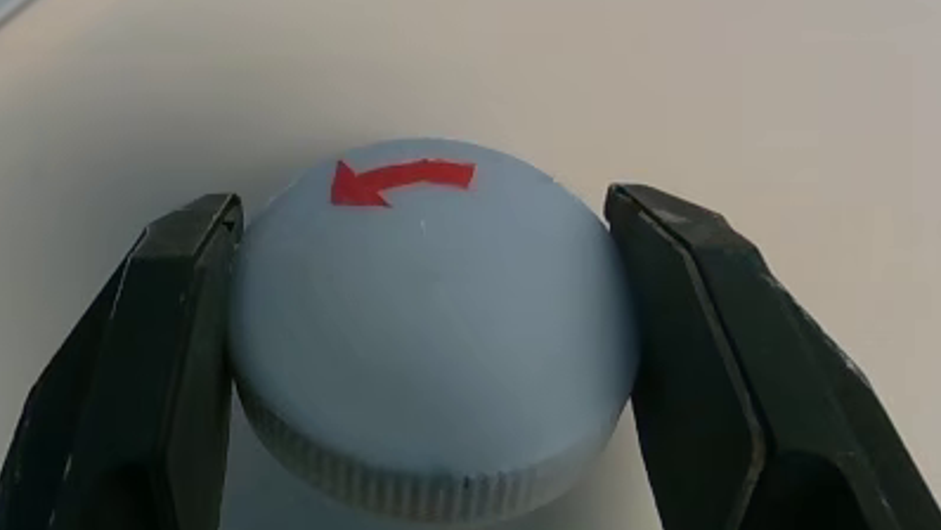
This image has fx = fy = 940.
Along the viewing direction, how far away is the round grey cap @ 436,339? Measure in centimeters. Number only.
10.5
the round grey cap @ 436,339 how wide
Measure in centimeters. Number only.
4.8
